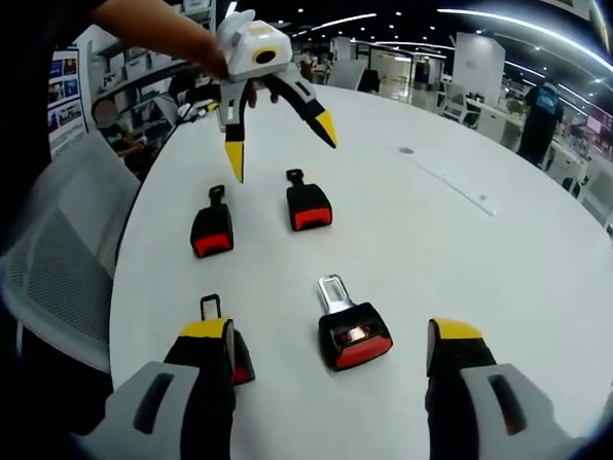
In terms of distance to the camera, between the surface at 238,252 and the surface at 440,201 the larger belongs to the surface at 440,201.
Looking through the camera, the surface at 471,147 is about 0.522 meters away.
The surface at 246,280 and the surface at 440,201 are 0.310 meters apart.
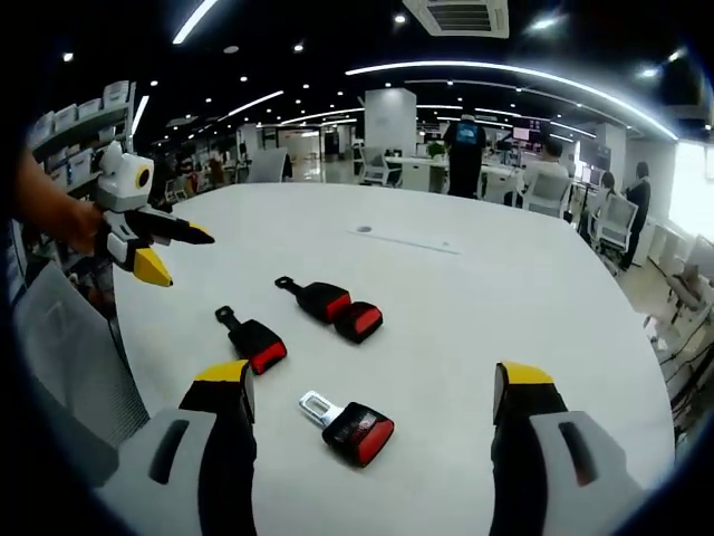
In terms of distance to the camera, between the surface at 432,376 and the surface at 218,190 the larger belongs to the surface at 218,190.
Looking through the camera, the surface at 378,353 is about 0.266 meters away.
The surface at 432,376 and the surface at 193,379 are 0.284 meters apart.
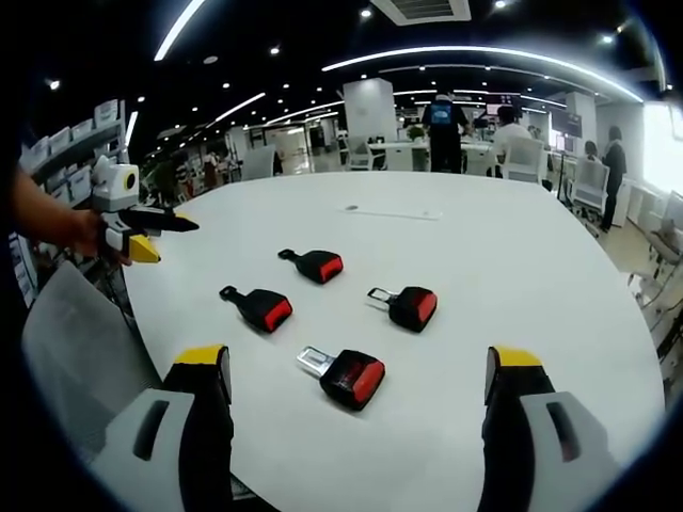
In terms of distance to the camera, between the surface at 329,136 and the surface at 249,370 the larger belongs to the surface at 329,136.
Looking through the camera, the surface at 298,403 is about 0.182 meters away.
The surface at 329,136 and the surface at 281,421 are 6.280 meters apart.
